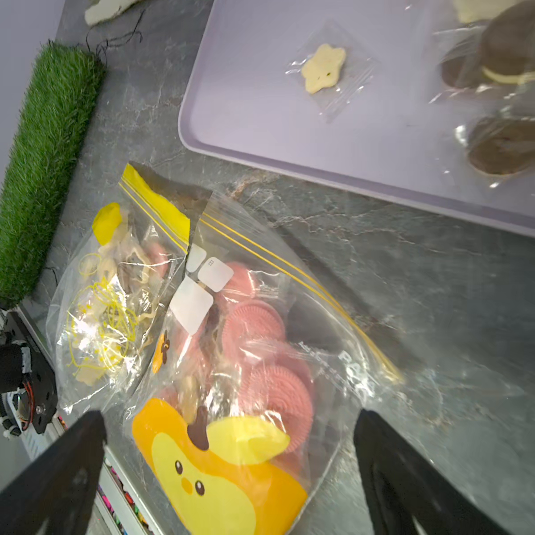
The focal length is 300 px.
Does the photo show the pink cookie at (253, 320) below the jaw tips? No.
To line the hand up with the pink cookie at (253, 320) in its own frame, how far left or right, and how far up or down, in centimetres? right: 1.7, then down: 3.4
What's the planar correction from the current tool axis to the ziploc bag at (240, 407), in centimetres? right: 0.8, then down: 6.6
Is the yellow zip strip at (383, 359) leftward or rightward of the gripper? right
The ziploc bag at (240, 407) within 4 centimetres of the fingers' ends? No.
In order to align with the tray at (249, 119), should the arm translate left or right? right
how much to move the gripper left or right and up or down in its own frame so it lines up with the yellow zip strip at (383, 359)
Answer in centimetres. right: 8.9, then down: 3.7
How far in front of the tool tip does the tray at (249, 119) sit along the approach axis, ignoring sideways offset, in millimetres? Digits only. 207
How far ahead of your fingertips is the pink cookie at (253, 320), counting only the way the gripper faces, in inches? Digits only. 3.9
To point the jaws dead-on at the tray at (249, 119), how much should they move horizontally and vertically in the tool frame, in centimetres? right: 1.7, then up: 7.4
